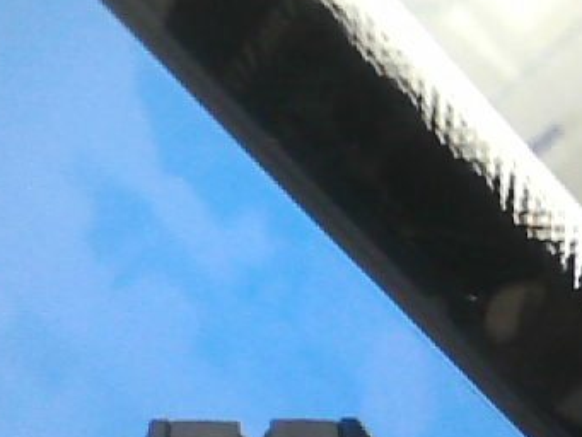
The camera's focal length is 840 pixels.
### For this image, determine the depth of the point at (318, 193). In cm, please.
The point at (318, 193) has a depth from the camera of 12.1 cm.

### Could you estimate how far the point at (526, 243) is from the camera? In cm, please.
The distance between the lens and the point at (526, 243) is 12.6 cm.

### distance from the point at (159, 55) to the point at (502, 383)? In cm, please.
As the crow flies, the point at (159, 55) to the point at (502, 383) is 7.1 cm.

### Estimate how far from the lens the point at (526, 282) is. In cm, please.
In camera coordinates, the point at (526, 282) has a depth of 12.7 cm.

